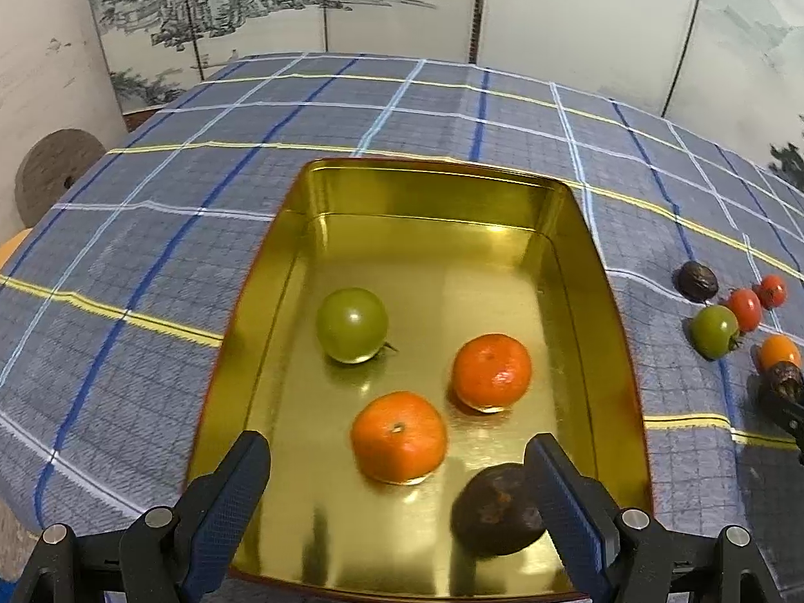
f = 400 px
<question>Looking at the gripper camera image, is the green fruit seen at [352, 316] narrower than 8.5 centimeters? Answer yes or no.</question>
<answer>yes</answer>
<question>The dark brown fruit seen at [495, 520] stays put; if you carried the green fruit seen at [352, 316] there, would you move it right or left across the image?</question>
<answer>right</answer>
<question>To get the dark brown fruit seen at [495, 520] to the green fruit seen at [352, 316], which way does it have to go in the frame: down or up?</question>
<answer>up</answer>
